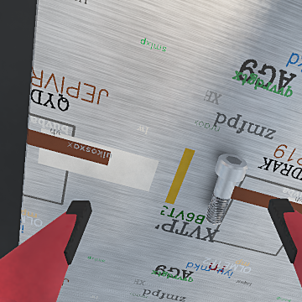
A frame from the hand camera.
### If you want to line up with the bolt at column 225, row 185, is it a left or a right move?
Right

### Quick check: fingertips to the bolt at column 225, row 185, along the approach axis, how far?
Approx. 83 millimeters

